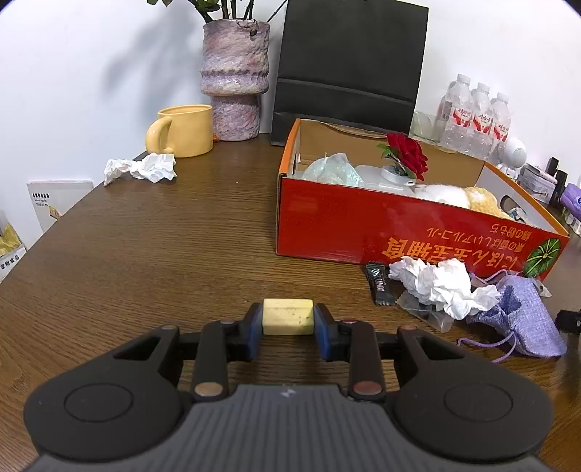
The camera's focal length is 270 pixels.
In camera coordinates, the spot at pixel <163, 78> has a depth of 19.5 inches.
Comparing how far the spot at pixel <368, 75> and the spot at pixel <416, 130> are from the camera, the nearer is the spot at pixel <368, 75>.
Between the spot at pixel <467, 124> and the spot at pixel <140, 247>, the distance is 25.0 inches.
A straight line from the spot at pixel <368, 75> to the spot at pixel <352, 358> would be 18.3 inches long.
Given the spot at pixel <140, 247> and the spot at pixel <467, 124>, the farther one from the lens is the spot at pixel <467, 124>.
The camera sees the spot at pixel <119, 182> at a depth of 12.6 inches.
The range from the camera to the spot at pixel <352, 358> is 3.0 inches.
